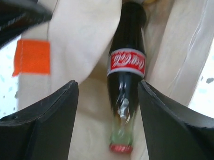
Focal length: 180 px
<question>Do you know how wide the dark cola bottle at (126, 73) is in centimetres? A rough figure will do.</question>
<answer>5cm</answer>
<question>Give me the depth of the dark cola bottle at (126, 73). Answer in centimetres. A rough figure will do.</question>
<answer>25cm</answer>
